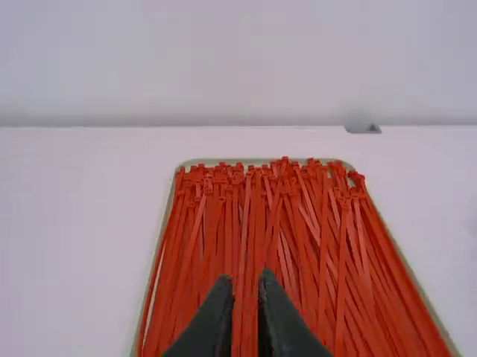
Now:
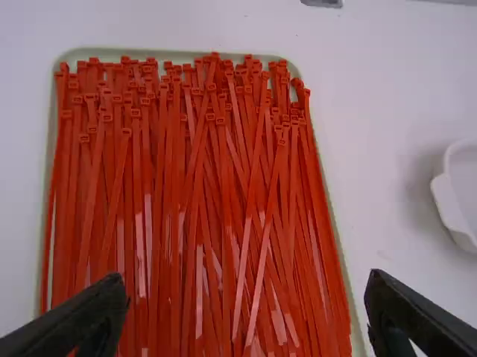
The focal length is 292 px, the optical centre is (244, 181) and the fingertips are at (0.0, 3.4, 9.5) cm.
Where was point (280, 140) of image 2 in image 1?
[344, 205]
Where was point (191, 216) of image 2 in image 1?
[271, 257]
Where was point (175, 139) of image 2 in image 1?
[257, 206]
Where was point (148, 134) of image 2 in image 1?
[237, 202]
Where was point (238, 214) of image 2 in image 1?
[313, 258]
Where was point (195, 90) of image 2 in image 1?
[272, 176]
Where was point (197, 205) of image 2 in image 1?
[275, 250]
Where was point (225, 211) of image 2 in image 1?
[301, 254]
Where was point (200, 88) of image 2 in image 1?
[275, 176]
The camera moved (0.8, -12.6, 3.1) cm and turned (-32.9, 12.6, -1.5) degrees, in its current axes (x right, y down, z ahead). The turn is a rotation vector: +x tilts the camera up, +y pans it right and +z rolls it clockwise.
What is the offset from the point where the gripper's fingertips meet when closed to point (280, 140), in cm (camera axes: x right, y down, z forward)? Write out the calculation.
Match in image 1: (344, 205)
Lens distortion: small
Without the rotation = (344, 205) rotated by (32.9, -12.6, 1.5) degrees = (284, 29)
Parallax in y = 29 - 140 = -111 px
Pixels from centre = 29 - 181 = -152 px
Depth = (focal length * move down - pixels from centre * move ahead) / parallax = (292 * (-12.6) - (-152) * 3.1) / (-111) = (-3679.2 - (-471.2)) / (-111) = -3208 / (-111) = 28.9 cm
Right of the camera = (x - centre x) * depth / focal length = (280 - 244) * 28.9 / 292 = 3.6 cm
Down from the camera = (y - centre y) * depth / focal length = (140 - 181) * 28.9 / 292 = -4.1 cm
Offset = (right, down, depth) - fingertips = (3.6, -4.1, 28.9) - (0.0, 3.4, 9.5) = (3.6, -7.5, 19.4) cm
Would closing now pinch that exact spot? no
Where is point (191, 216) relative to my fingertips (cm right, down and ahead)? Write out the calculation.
Match in image 1: (271, 257)
Lens distortion: small
Without the rotation = (271, 257) rotated by (32.9, -12.6, 1.5) degrees = (205, 83)
Parallax in y = 83 - 216 = -133 px
Pixels from centre = 83 - 181 = -98 px
Depth = (focal length * move down - pixels from centre * move ahead) / parallax = (292 * (-12.6) - (-98) * 3.1) / (-133) = (-3679.2 - (-303.8)) / (-133) = -3375.4 / (-133) = 25.4 cm
Right of the camera = (x - centre x) * depth / focal length = (191 - 244) * 25.4 / 292 = -4.6 cm
Down from the camera = (y - centre y) * depth / focal length = (216 - 181) * 25.4 / 292 = 3.0 cm
Offset = (right, down, depth) - fingertips = (-4.6, 3.0, 25.4) - (0.0, 3.4, 9.5) = (-4.6, -0.4, 15.9) cm
Would closing now pinch that exact spot? no
